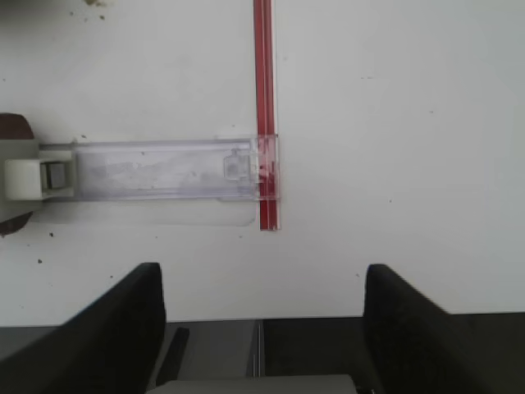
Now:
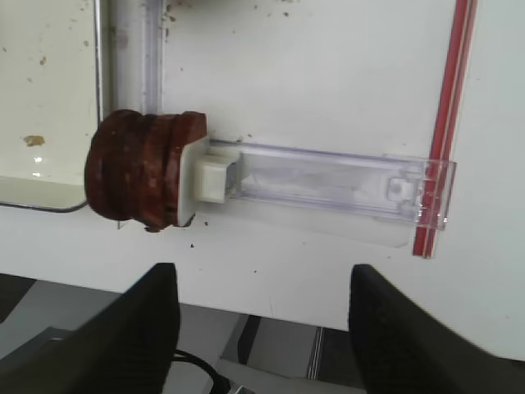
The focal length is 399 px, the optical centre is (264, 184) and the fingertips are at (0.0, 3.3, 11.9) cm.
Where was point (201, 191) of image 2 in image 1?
[14, 190]
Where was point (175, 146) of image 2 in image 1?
out of view
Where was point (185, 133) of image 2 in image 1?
out of view
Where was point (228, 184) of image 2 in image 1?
[54, 182]
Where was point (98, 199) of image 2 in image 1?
out of view
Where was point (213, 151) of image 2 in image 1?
[42, 154]
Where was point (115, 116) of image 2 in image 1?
out of view
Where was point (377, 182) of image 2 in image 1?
[214, 164]
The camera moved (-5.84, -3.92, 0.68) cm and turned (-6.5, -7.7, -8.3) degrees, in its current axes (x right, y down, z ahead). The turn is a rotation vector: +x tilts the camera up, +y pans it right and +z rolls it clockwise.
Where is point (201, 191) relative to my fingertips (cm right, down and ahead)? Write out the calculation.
Same point in image 1: (14, 190)
Lens distortion: small
With the camera's turn undone = (14, 190) rotated by (6.5, 7.7, 8.3) degrees = (86, 116)
Disparity in x = 86 - 201 = -115 px
Pixels from centre = 86 - 264 = -178 px
Depth = (focal length * move right - pixels from centre * move ahead) / disparity = (399 * (-5.84) - (-178) * 0.68) / (-115) = (-2330.16 - (-121.04)) / (-115) = -2209.12 / (-115) = 19.2 cm
Right of the camera = (x - centre x) * depth / focal length = (201 - 264) * 19.2 / 399 = -3.0 cm
Down from the camera = (y - centre y) * depth / focal length = (191 - 184) * 19.2 / 399 = 0.3 cm
Offset = (right, down, depth) - fingertips = (-3.0, 0.3, 19.2) - (0.0, 3.3, 11.9) = (-3.0, -3.0, 7.3) cm
Between the fingers? no
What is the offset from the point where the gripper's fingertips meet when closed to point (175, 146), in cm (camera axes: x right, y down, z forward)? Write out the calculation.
Same point in image 1: out of view, so can't triangulate
Estimated depth ~ 18.4 cm
Right of the camera = (x - centre x) * depth / focal length = (175 - 264) * 18.4 / 399 = -4.1 cm
Down from the camera = (y - centre y) * depth / focal length = (146 - 184) * 18.4 / 399 = -1.8 cm
Offset = (right, down, depth) - fingertips = (-4.1, -1.8, 18.4) - (0.0, 3.3, 11.9) = (-4.1, -5.1, 6.5) cm
Between the fingers? no
